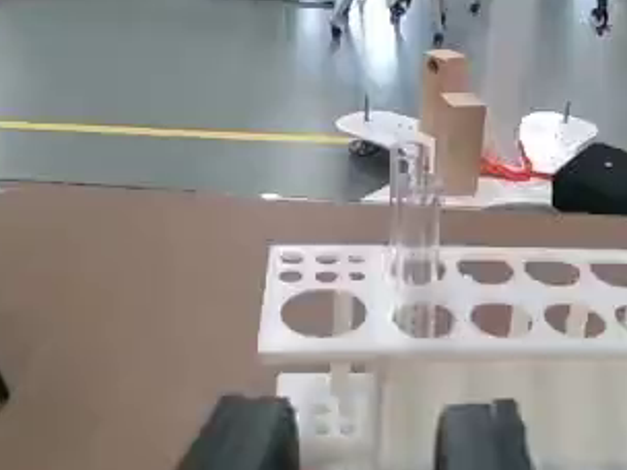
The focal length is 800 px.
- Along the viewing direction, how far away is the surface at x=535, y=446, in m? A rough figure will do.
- About 0.32 metres.
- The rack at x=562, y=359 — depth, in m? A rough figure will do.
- 0.28 metres or so.
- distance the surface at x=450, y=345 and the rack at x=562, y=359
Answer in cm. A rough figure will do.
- I get 4 centimetres.
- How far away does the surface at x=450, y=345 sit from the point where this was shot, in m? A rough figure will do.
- Depth: 0.27 metres.
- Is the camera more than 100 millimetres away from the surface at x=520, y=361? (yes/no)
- yes
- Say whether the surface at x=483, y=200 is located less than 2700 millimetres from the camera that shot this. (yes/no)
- yes
